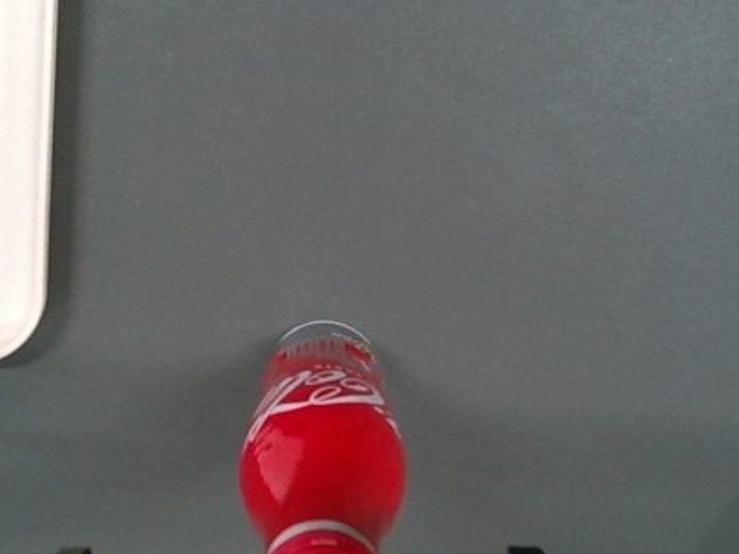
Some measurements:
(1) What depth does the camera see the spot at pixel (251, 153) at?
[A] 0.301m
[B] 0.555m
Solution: [A]
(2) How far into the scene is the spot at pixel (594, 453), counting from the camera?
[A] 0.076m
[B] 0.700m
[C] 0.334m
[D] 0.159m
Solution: [C]
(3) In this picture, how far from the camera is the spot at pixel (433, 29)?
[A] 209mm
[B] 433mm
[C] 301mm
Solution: [C]
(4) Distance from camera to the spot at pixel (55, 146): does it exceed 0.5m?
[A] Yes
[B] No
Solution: [B]
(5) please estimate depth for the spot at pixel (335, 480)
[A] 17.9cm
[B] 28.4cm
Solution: [A]
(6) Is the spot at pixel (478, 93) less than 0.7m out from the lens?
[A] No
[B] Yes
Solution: [B]
